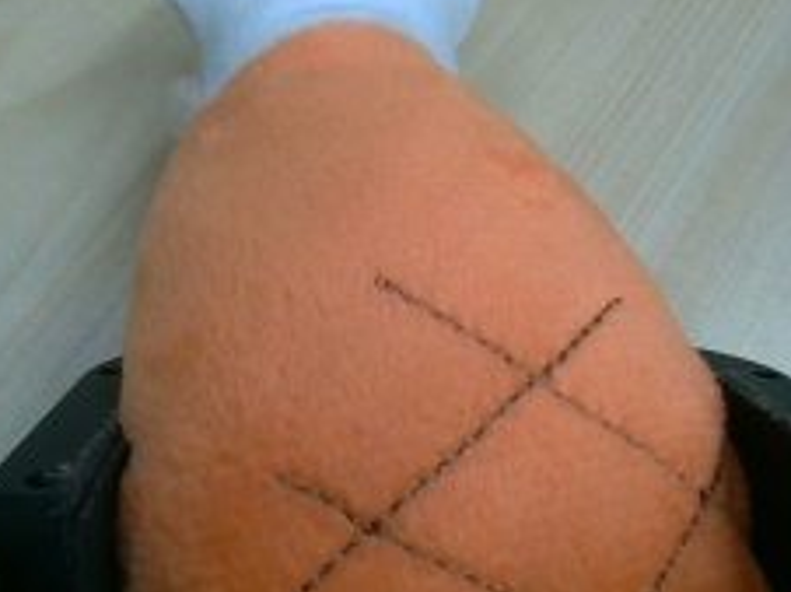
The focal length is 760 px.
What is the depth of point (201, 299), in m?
0.07
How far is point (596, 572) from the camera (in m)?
0.07
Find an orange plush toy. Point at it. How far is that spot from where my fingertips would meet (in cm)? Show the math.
Where the fingertips would meet: pixel (425, 401), depth: about 11.4 cm
Orange plush toy: pixel (446, 583), depth: about 6.3 cm
Ahead = object depth - fingertip depth = 6.3 - 11.4 = -5.1 cm
Right of the fingertips: about -0.2 cm
Down from the fingertips: about 1.2 cm
Total distance = sqrt(ahead^2 + right^2 + down^2) = sqrt((-5.1)^2 + (-0.2)^2 + 1.2^2) = 5.2 cm
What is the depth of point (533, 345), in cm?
7.0
